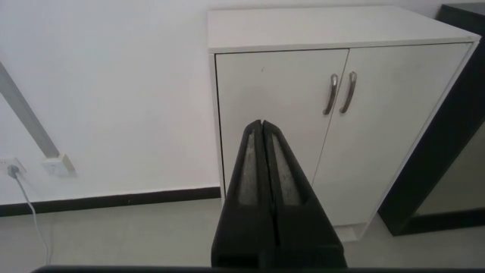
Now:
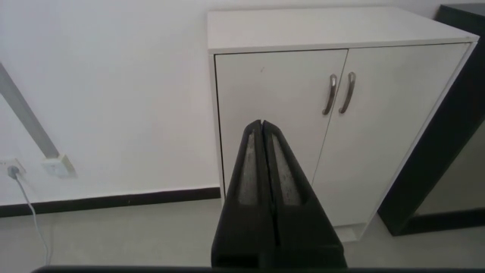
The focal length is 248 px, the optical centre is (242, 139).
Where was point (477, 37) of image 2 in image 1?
[479, 37]
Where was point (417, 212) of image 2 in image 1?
[417, 212]
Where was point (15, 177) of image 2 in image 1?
[15, 177]
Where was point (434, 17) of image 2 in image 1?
[436, 17]
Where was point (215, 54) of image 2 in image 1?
[216, 54]
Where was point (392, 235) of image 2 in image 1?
[393, 235]
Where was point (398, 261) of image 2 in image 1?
[399, 261]
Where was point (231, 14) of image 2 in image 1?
[231, 14]
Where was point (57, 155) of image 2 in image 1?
[57, 155]
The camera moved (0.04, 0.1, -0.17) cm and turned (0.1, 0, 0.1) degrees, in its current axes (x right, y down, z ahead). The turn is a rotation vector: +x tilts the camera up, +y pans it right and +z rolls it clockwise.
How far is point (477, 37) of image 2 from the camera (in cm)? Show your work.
Match in image 1: (479, 37)
Lens distortion: small
Corrected for the turn = (479, 37) rotated by (-0.1, 0, -0.1) degrees = (479, 37)
Disparity in x = 479 - 477 = 2 px, too small to triangulate
Depth ~ 43.5 cm
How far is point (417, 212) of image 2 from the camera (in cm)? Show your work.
Match in image 1: (417, 212)
Lens distortion: small
Corrected for the turn = (417, 212) rotated by (-0.1, 0, -0.1) degrees = (417, 212)
Disparity in x = 417 - 417 = 0 px, too small to triangulate
Depth ~ 85.3 cm
